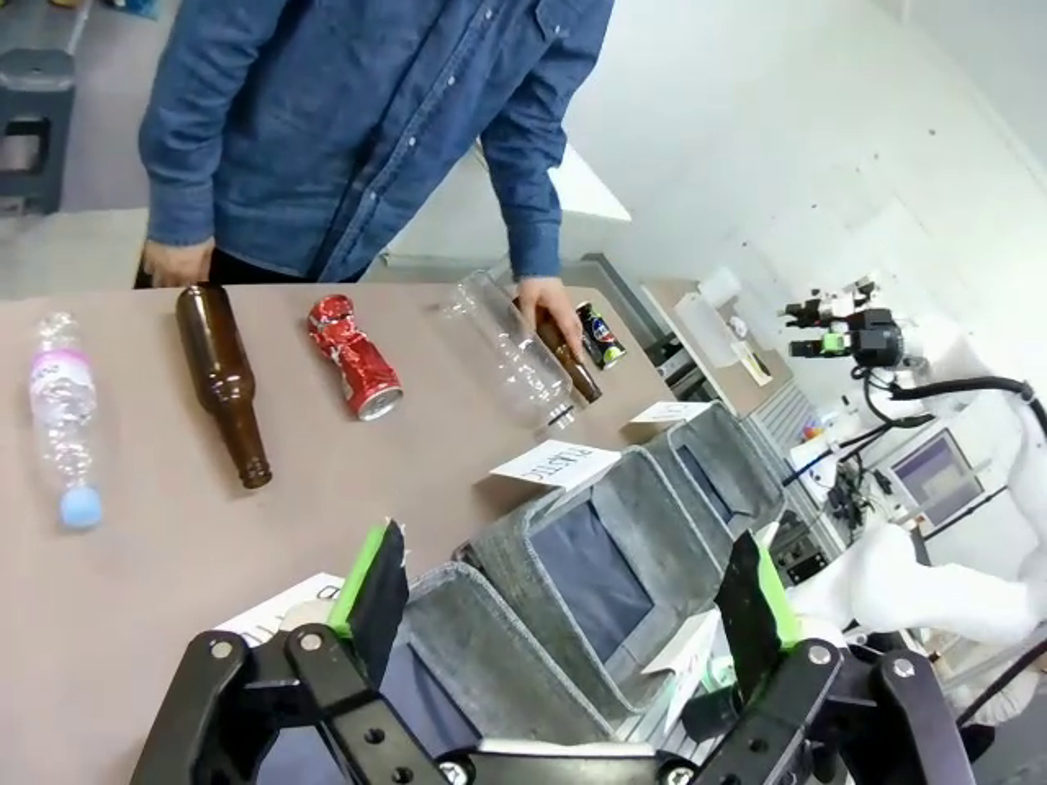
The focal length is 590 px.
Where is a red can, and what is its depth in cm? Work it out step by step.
Position in the image: (354, 357)
Edges: (323, 298), (384, 412)
Size in the image = √((384 − 323)² + (412 − 298)²) = 129 px
True size ≈ 13.7 cm
Depth = focal length × true size ÷ size in the image = 590 × 13.7 ÷ 129 = 62.7 cm
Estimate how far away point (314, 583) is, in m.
0.43
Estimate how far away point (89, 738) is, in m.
0.26
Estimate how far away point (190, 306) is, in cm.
47.1
